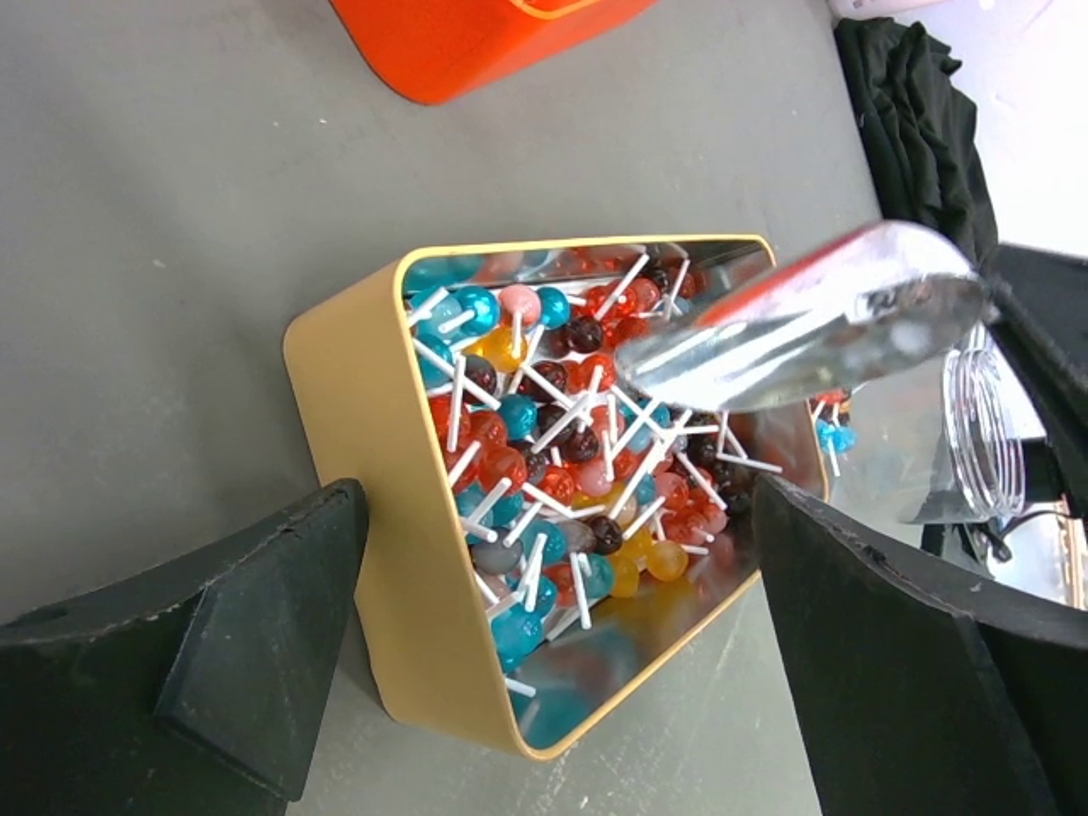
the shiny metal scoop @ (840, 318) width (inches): 1.5
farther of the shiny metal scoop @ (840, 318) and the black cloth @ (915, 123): black cloth
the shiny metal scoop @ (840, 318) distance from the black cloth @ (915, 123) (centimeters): 50.4
